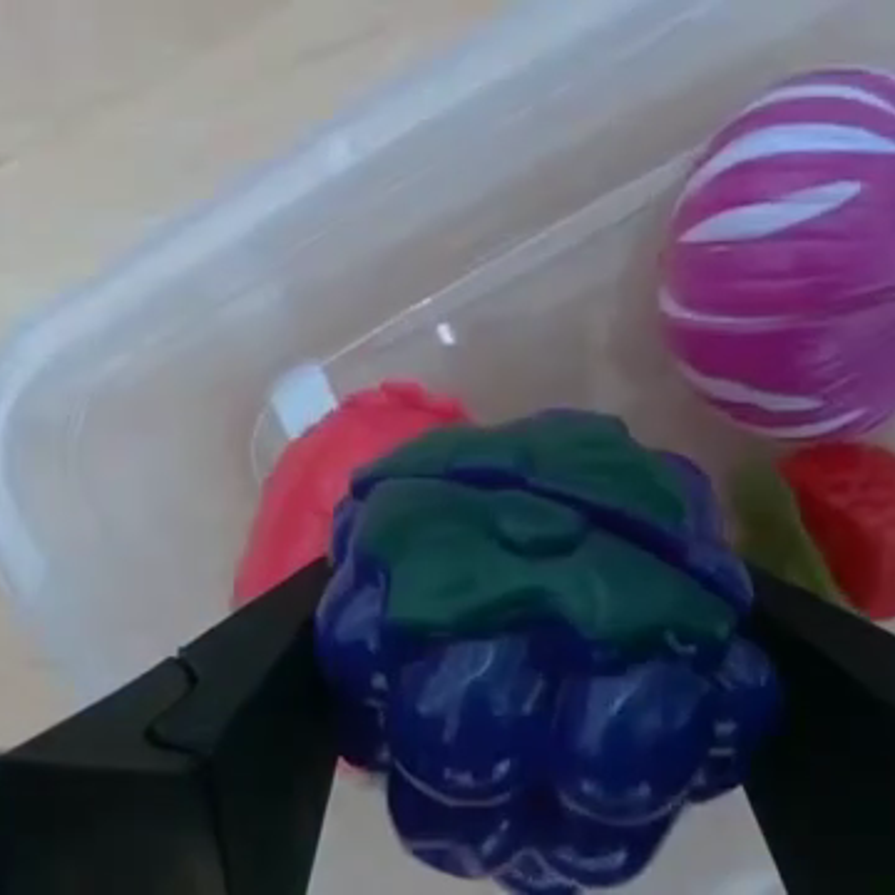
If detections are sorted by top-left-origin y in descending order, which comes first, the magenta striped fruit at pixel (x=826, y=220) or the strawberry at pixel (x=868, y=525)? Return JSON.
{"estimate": "the strawberry"}
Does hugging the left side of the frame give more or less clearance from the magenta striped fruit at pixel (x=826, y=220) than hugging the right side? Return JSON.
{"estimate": "more"}
